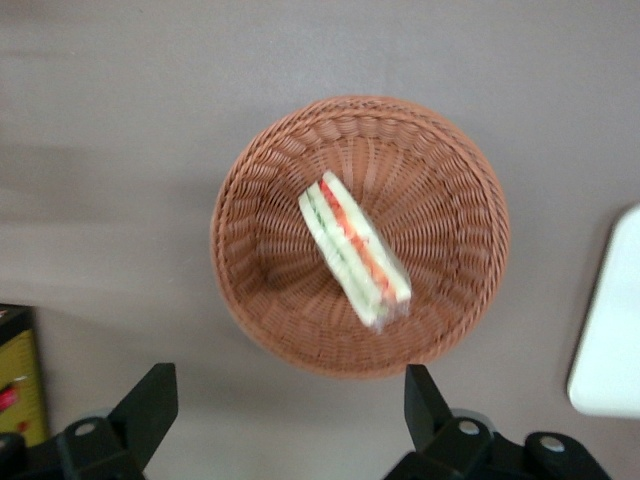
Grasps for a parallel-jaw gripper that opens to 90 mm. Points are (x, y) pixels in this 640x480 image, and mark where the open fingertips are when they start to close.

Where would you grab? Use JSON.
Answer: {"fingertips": [[330, 304], [410, 245]]}

